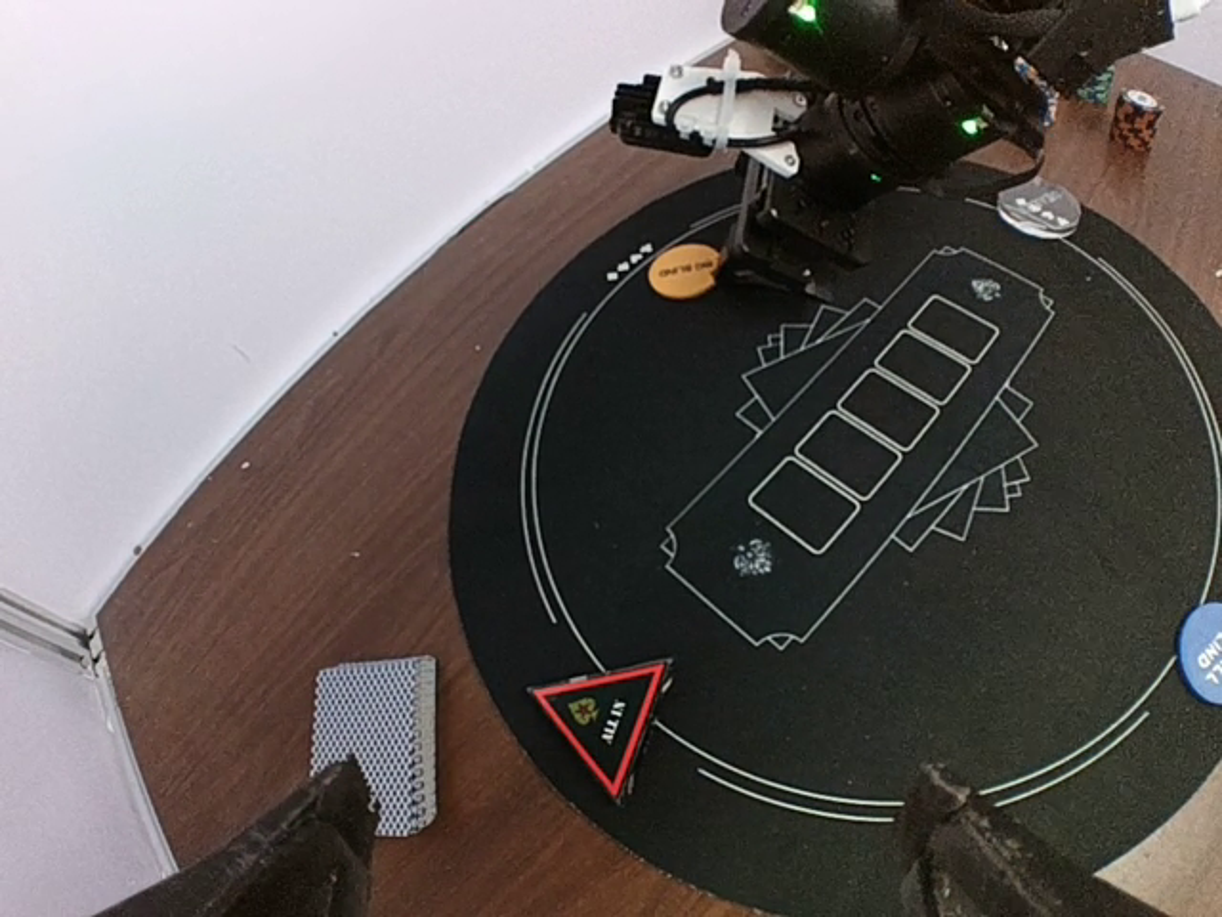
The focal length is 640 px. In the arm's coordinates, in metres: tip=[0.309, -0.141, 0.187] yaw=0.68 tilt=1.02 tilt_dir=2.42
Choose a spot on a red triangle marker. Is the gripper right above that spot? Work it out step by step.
Red triangle marker: pixel (600, 711)
Spot straight below the gripper: (746, 829)
Gap right in the image: about -0.060 m
Gap up in the image: about 0.054 m
Image right, in the arm's axes = (cos(yaw), sin(yaw)) = (cos(0.68), sin(0.68)) = (0.778, 0.629)
Image up, in the arm's axes = (-sin(yaw), cos(yaw)) = (-0.629, 0.778)
Move = gap right * image right + gap up * image up = -0.060 * (0.778, 0.629) + 0.054 * (-0.629, 0.778) = (-0.081, 0.004) m
Target = tip + move = (0.309, -0.141) + (-0.081, 0.004) = (0.228, -0.137) m
Length of the move = sqrt((-0.081)^2 + 0.004^2) = 0.081 m
Lined up (within 0.02 m)? 0.081 >= 0.02, so no
